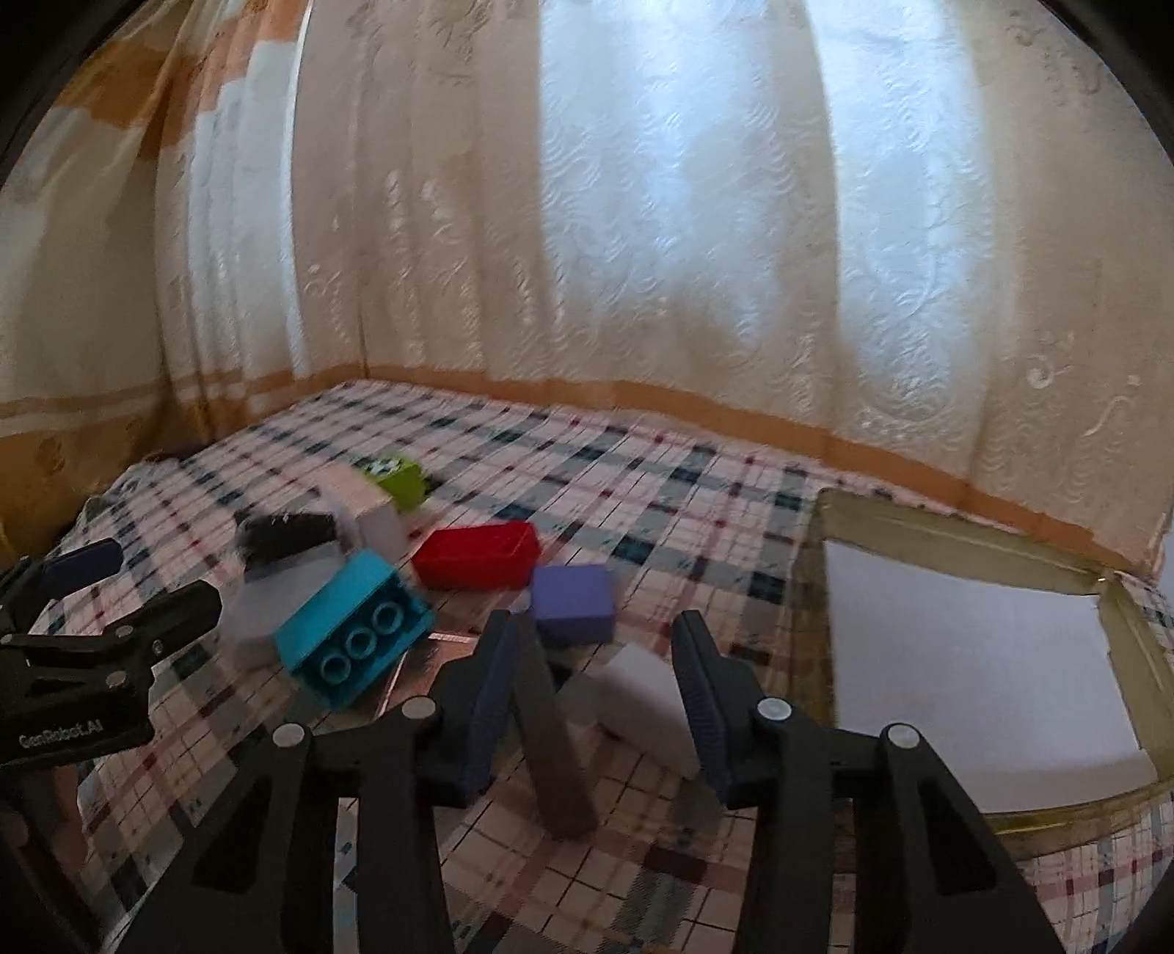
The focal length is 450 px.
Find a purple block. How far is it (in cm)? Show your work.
Pixel: (574, 605)
Edge pixels: (530, 608), (617, 604)
Size in pixels = √((617 − 530)² + (608 − 604)²) = 87 px
Physical size ≈ 4.0 cm
Depth = focal length × physical size / size in pixels = 450 × 4.0 / 87 = 20.7 cm
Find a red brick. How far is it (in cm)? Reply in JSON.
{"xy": [477, 556], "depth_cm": 21.9}
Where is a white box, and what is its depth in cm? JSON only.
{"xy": [370, 510], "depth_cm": 22.8}
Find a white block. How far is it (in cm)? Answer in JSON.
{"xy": [644, 705], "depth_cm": 14.7}
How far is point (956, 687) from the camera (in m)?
0.160
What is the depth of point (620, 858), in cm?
11.8
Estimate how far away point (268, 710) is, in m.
0.153
